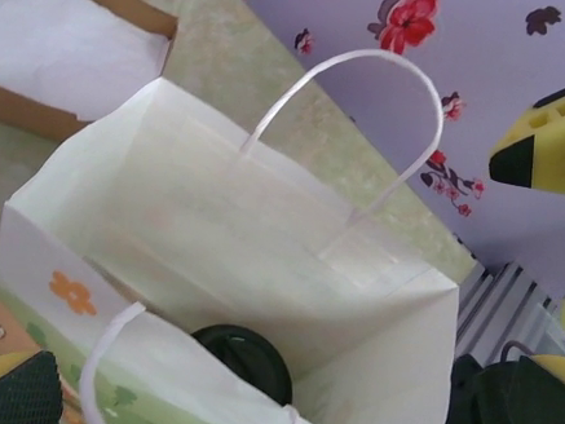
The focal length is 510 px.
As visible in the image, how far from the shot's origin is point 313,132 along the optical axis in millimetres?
717

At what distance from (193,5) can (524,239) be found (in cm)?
60.1

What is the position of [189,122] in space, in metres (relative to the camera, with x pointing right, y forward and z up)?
(-0.053, 0.285, 0.051)

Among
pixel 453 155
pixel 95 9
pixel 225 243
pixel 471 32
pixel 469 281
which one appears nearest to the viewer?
pixel 225 243

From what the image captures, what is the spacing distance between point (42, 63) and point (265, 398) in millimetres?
473

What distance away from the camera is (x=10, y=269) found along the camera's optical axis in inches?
9.07

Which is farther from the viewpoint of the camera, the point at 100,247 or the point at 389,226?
the point at 389,226

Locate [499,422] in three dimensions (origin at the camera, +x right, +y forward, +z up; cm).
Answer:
(19.4, 46.0, -18.7)

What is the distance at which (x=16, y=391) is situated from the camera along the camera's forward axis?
8.4 centimetres

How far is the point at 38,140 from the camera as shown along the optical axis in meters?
0.51

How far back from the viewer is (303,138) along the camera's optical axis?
69.9 cm

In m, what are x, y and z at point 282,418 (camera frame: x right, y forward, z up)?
(0.000, 0.211, -0.084)

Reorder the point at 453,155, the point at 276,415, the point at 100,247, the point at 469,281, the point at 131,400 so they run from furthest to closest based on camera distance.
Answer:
the point at 453,155
the point at 469,281
the point at 100,247
the point at 131,400
the point at 276,415

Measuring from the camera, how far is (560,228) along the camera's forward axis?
71.3cm

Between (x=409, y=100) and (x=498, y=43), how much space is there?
15.4 cm

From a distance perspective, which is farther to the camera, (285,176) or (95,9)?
(95,9)

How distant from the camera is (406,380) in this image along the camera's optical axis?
288 millimetres

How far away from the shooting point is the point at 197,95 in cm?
64.8

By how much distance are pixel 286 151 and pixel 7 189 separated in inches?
13.23

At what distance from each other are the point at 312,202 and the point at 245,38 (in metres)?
0.53

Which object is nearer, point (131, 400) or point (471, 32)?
point (131, 400)

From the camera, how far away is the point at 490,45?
667 mm

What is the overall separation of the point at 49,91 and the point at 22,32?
3.31 inches
